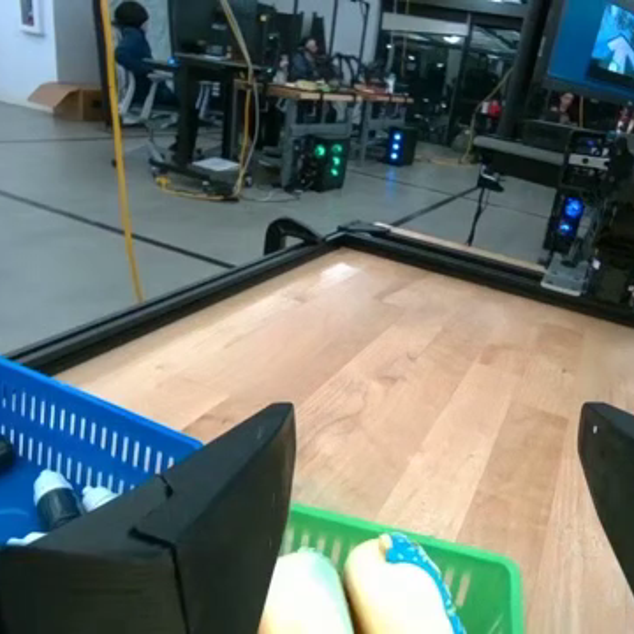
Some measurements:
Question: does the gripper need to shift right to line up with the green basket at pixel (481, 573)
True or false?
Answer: True

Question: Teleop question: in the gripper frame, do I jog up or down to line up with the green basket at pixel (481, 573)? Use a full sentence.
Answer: In the gripper's own frame, pointing straight at the green basket at pixel (481, 573) requires the gripper to move down.

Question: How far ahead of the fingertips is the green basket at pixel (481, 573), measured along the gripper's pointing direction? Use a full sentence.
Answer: Along where the gripper points, the separation between its tips and the green basket at pixel (481, 573) is 9.2 centimeters.

